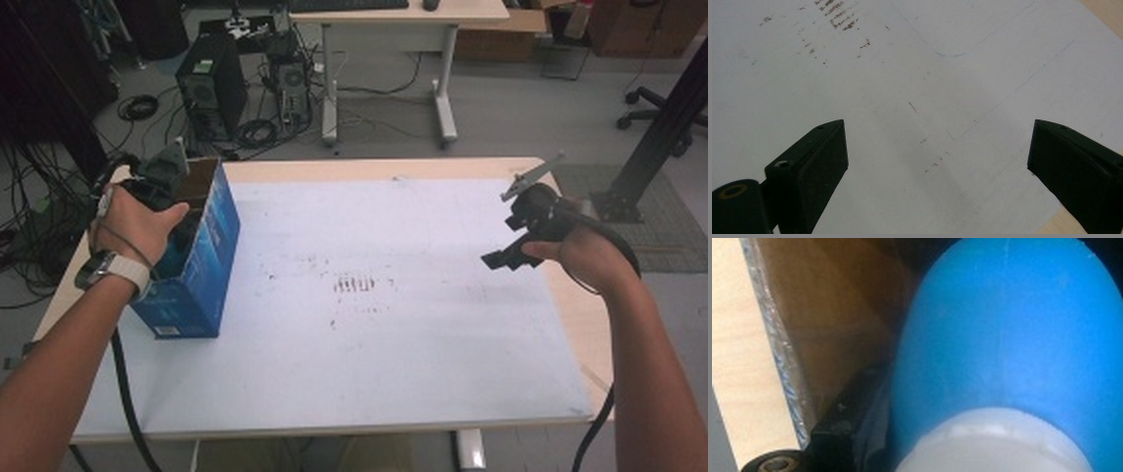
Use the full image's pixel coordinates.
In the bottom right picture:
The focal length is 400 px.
Question: Please report how much more distance separates the camera from pixel (813, 337) than from the blue bottle at (1016, 363). Reply in plain English.
Answer: Something like 2.5 centimeters.

Question: Measure the blue bottle at (1016, 363) to pixel (1027, 365), straight line. Reply in plain English.
Answer: I get 0.2 centimeters.

Question: Estimate depth: pixel (1027, 365). Reply in plain English.
Answer: It's 7.3 centimeters away.

